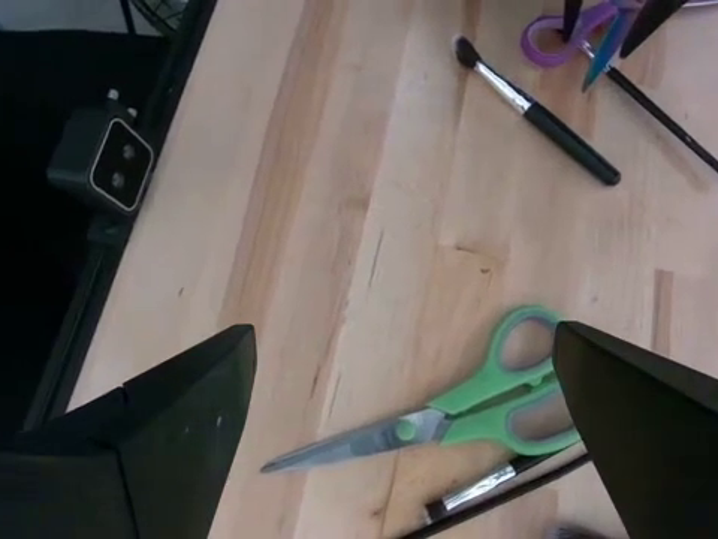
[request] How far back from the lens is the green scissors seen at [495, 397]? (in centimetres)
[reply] 25.9 centimetres.
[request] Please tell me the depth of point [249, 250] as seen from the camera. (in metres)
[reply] 0.296 metres.
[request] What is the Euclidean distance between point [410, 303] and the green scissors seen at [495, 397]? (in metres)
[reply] 0.070 metres.
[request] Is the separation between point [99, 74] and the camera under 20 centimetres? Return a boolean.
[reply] False
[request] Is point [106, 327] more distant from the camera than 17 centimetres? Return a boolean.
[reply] True
